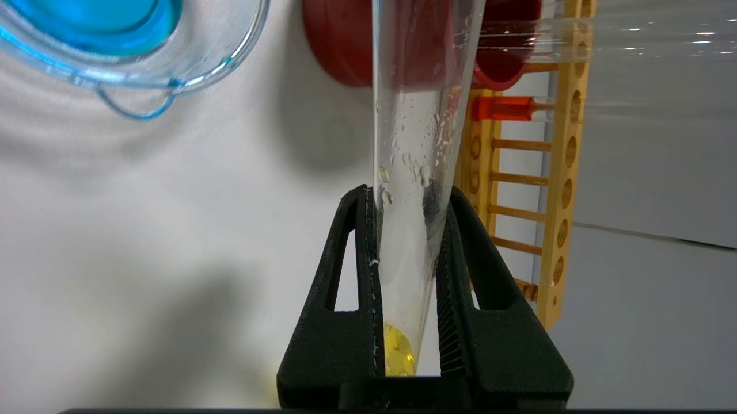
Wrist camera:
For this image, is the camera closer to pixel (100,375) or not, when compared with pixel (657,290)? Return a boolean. true
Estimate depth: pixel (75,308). 134mm
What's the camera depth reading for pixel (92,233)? 135mm
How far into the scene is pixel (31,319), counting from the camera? 126mm
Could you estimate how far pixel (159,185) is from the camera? 149mm
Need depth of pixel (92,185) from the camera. 132mm
